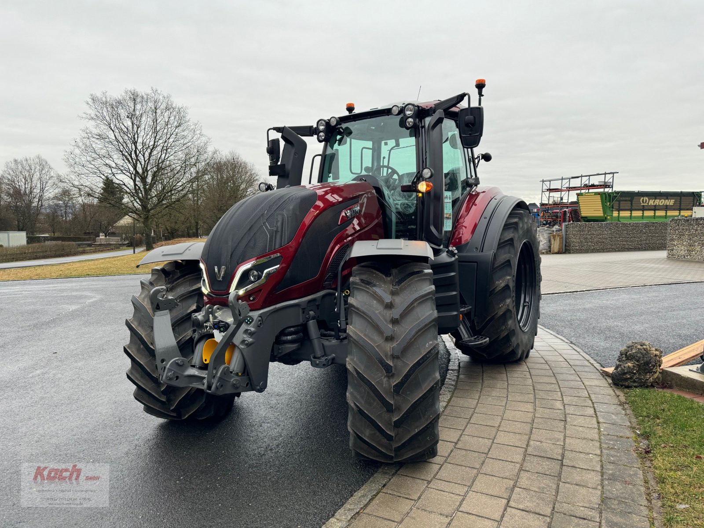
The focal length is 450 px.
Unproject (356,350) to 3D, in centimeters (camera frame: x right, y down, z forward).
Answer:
(2, 49, 255)

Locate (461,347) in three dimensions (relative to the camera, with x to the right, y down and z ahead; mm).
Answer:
(1005, 766, 4152)

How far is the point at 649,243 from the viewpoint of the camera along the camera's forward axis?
23328 mm

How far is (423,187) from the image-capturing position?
324 centimetres

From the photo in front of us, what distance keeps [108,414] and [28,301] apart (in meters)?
8.54

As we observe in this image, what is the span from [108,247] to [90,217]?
16.2m

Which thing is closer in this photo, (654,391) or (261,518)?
(261,518)

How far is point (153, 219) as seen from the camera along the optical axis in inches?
1156

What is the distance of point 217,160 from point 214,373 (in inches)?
1529

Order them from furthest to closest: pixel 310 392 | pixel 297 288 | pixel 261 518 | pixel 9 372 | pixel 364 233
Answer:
pixel 9 372 > pixel 310 392 > pixel 364 233 > pixel 297 288 > pixel 261 518

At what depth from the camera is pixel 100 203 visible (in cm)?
2767

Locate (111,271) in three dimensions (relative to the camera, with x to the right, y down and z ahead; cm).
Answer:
(-914, 29, 1720)

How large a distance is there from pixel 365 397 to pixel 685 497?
1.75 metres

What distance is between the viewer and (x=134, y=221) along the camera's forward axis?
3002 centimetres

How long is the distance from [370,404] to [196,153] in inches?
1170

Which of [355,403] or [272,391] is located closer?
[355,403]

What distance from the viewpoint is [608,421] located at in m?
3.30

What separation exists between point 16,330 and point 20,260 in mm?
26528

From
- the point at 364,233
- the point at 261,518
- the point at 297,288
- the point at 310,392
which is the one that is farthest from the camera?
the point at 310,392

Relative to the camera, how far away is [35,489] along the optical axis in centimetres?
266

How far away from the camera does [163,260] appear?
340 centimetres

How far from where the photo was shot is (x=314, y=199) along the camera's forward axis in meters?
3.01

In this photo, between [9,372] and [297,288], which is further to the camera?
[9,372]
